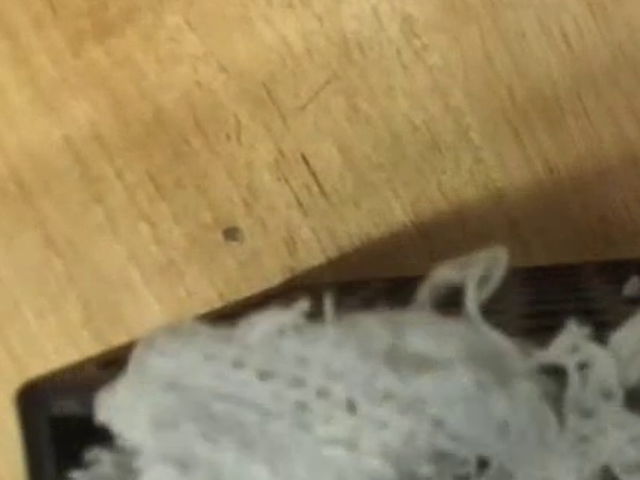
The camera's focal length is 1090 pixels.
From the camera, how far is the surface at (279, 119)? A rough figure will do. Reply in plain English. The distance between the lens and the surface at (279, 119) is 10 in.
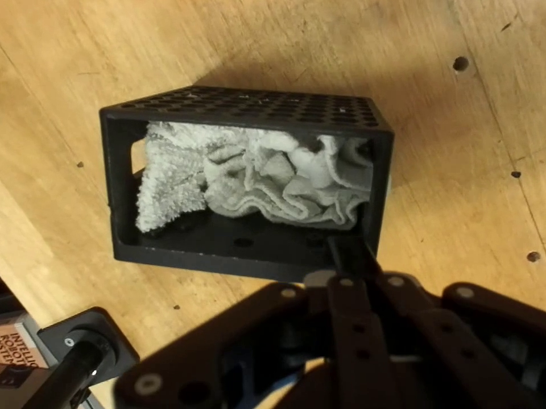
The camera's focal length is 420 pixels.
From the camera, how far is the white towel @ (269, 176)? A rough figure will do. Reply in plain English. The distance between the lens and the white towel @ (269, 176) is 9 in.
